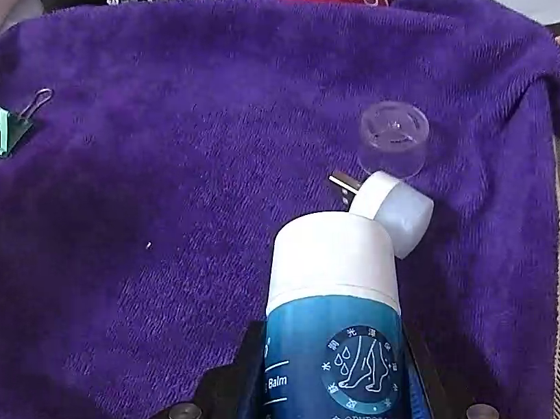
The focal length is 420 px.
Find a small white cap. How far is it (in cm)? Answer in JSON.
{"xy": [384, 198], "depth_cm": 13.0}
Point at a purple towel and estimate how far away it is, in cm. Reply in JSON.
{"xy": [103, 270], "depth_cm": 14.7}
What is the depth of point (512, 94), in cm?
14.5
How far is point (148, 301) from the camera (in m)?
0.140
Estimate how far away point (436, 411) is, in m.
0.078
